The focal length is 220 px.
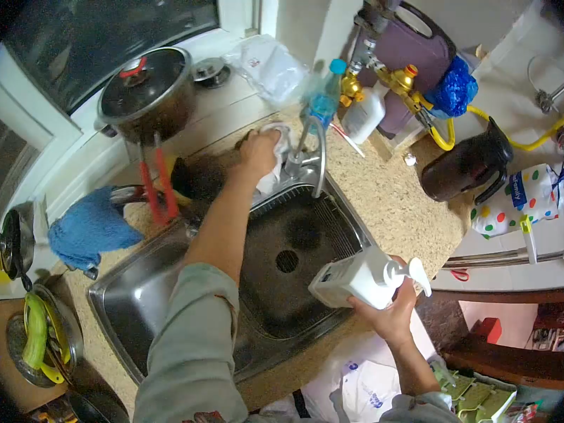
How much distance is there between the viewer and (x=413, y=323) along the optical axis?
107.0 cm

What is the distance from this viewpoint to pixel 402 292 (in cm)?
27.9

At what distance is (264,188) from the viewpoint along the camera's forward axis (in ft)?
1.710

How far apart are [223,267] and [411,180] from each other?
544 millimetres

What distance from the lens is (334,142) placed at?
1.769 feet

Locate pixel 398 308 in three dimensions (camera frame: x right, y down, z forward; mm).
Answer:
(176, 147, 272)

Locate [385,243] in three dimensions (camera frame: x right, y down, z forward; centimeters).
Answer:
(25.7, 7.8, 49.5)

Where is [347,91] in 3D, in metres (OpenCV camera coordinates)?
(0.147, -0.271, 0.422)

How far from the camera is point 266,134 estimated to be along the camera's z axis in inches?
17.83

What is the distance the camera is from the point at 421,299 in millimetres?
1140

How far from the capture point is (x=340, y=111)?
1.861 feet

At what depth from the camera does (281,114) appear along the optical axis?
1.658 ft

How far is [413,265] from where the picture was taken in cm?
22.5
